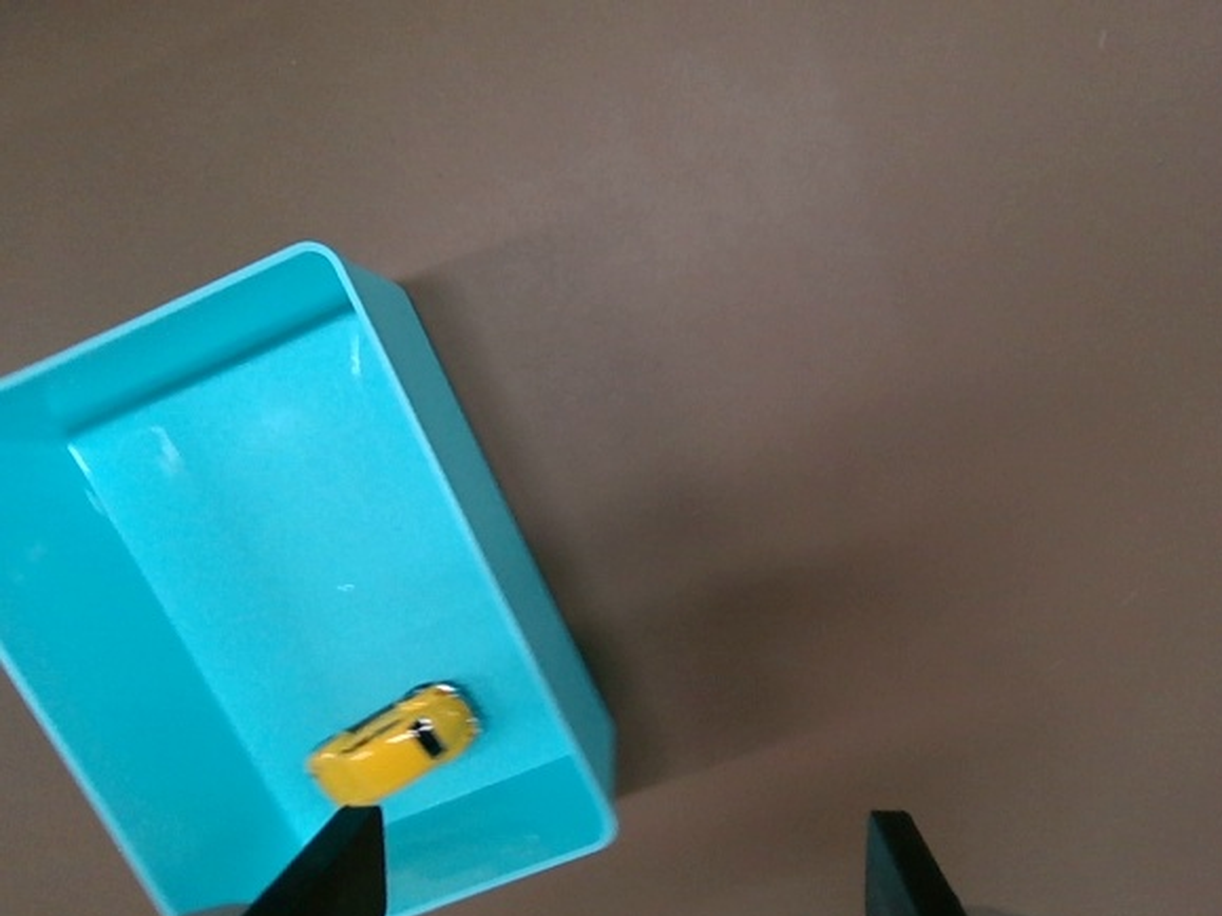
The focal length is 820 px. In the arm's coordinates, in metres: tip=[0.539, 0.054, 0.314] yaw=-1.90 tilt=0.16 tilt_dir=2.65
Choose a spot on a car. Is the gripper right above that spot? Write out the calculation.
Car: pixel (425, 729)
Going straight down, the gripper lands at: (678, 490)
Offset right in the picture: about -0.145 m
Offset up in the picture: about -0.128 m
Picture right, in the arm's axes = (cos(yaw), sin(yaw)) = (cos(-1.90), sin(-1.90)) = (-0.323, -0.946)
Picture up, in the arm's axes = (-sin(yaw), cos(yaw)) = (0.946, -0.323)
Move = offset right * picture right + offset up * picture up = -0.145 * (-0.323, -0.946) + (-0.128) * (0.946, -0.323) = (-0.074, 0.179) m
Goal = tip + move = (0.539, 0.054) + (-0.074, 0.179) = (0.465, 0.233) m
Distance to move = sqrt((-0.074)^2 + 0.179^2) = 0.194 m
Lined up (within 0.02 m)? 0.194 >= 0.02, so no
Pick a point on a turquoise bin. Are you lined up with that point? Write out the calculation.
Turquoise bin: pixel (260, 537)
Going straight down, the gripper lands at: (678, 490)
Offset right in the picture: about -0.246 m
Offset up in the picture: about -0.024 m
Picture right, in the arm's axes = (cos(yaw), sin(yaw)) = (cos(-1.90), sin(-1.90)) = (-0.323, -0.946)
Picture up, in the arm's axes = (-sin(yaw), cos(yaw)) = (0.946, -0.323)
Move = offset right * picture right + offset up * picture up = -0.246 * (-0.323, -0.946) + (-0.024) * (0.946, -0.323) = (0.057, 0.240) m
Goal = tip + move = (0.539, 0.054) + (0.057, 0.240) = (0.596, 0.294) m
Distance to move = sqrt(0.057^2 + 0.240^2) = 0.247 m
Lined up (within 0.02 m)? 0.247 >= 0.02, so no
